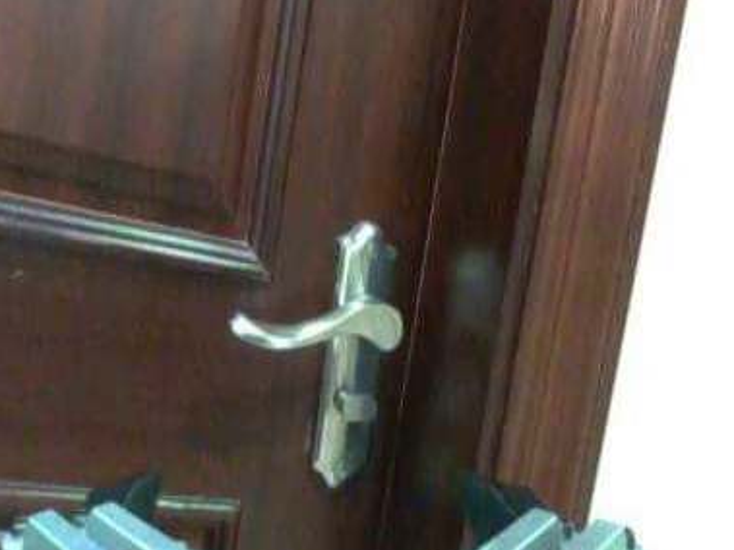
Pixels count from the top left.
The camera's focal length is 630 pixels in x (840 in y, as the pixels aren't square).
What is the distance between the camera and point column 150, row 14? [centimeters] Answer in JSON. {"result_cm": 37}
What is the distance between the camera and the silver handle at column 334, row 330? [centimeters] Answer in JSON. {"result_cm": 39}
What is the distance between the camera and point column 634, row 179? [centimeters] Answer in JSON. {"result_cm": 38}
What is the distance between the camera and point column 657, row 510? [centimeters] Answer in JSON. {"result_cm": 46}
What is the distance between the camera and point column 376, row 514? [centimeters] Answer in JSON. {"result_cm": 46}
